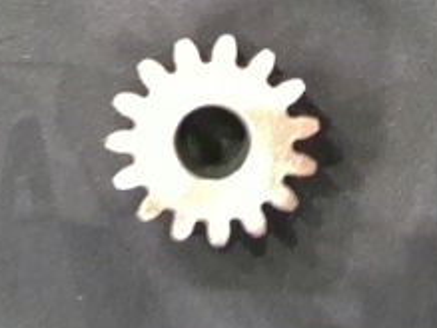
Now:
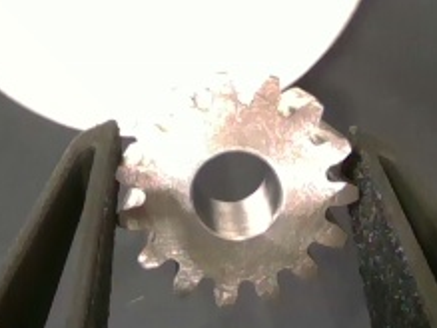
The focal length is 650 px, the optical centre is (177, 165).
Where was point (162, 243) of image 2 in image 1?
moved
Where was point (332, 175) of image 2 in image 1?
moved
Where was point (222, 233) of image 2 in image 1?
moved
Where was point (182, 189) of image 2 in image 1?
moved
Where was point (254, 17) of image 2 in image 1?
out of view
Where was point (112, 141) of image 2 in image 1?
on the gripper
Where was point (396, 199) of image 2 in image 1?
on the gripper
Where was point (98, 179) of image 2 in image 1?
on the gripper
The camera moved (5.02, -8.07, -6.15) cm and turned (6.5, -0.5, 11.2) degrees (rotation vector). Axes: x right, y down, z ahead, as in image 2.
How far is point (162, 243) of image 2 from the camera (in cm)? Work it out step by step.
In image 1: it moved, so can't triangulate
Depth ~ 11.2 cm
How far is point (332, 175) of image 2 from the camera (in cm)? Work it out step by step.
In image 1: it moved, so can't triangulate
Depth ~ 11.4 cm
